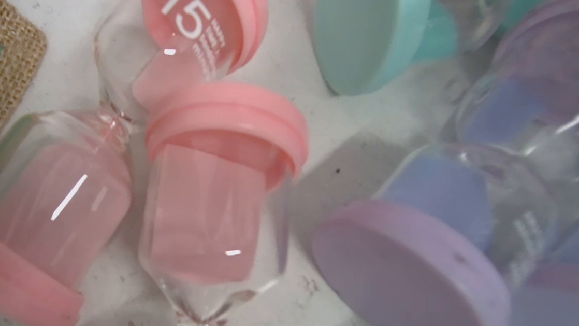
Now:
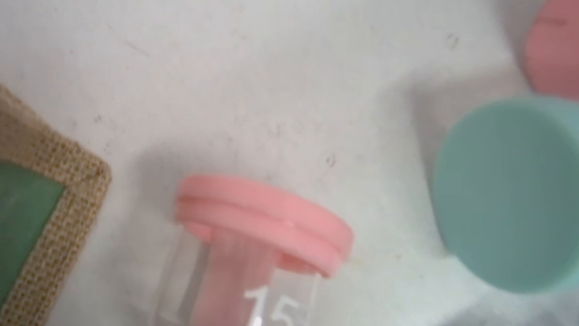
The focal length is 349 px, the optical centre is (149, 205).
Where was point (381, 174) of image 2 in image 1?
[275, 39]
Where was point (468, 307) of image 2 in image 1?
[352, 134]
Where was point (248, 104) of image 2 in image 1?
out of view
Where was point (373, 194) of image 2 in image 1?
[269, 53]
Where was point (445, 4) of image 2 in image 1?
out of view
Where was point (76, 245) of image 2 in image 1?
[14, 96]
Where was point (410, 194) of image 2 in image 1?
[298, 52]
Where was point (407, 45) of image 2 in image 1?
out of view
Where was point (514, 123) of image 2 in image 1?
out of view
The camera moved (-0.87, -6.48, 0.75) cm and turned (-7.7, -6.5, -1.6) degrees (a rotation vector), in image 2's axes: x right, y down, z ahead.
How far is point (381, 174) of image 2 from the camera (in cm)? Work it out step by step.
Same point in image 1: (275, 39)
Lens distortion: small, but non-square pixels can throw off triangulation
Depth ≈ 10.9 cm
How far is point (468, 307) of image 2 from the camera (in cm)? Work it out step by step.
Same point in image 1: (352, 134)
Lens distortion: small, but non-square pixels can throw off triangulation
Depth ≈ 10.2 cm
